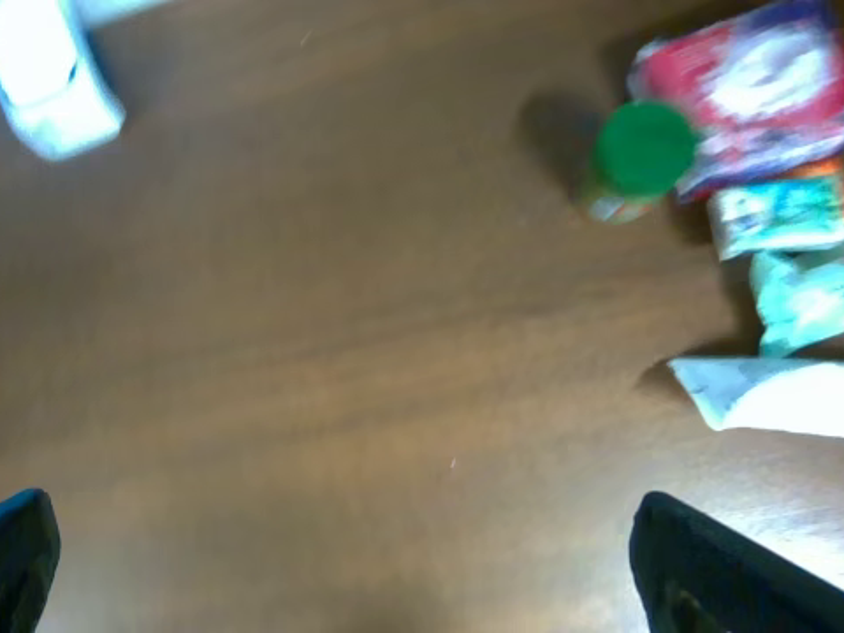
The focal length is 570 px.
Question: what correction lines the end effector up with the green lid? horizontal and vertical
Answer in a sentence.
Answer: Move the gripper 8.7 inches to the right and 0.7 inches up.

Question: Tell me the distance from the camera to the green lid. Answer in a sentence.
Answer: It's 16.0 inches away.

